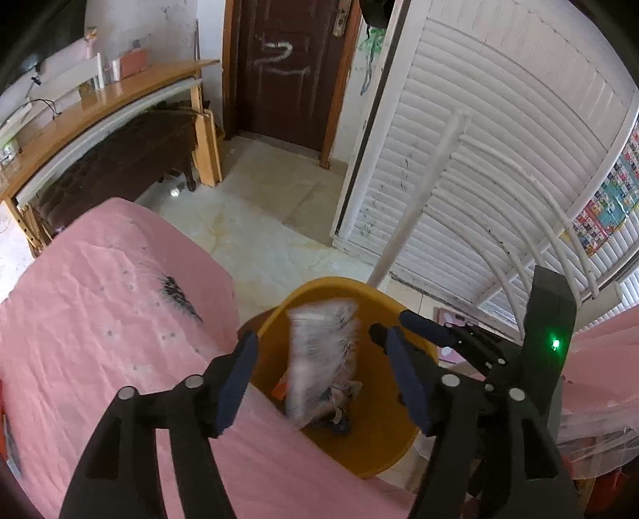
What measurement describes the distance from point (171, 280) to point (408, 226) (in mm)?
371

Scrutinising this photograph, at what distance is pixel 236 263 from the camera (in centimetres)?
103.3

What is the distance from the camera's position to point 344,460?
0.807 ft

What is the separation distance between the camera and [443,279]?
3.212 feet

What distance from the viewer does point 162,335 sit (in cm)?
12.8

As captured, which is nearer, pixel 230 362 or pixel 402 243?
pixel 230 362

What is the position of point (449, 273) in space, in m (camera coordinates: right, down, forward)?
(0.544, 0.007, 0.941)

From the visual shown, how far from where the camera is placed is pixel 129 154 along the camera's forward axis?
0.675 meters

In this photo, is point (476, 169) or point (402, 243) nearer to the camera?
point (476, 169)

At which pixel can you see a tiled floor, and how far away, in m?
(260, 224), 1.179 m

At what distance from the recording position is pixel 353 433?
343 millimetres

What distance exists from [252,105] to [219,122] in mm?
327

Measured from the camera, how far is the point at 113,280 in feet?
0.452

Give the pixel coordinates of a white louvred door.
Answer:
[501, 90]

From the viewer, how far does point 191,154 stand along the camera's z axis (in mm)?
1103

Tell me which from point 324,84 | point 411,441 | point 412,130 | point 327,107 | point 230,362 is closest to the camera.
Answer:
point 230,362

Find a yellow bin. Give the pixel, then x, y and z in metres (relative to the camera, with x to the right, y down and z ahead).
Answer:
(372, 439), at (0.072, 0.236, 0.281)

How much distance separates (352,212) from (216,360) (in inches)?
36.05

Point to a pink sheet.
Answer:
[100, 319]

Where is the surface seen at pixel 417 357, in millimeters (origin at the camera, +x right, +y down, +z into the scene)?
(38, 34, 87)

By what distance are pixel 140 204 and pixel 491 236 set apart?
5.292ft
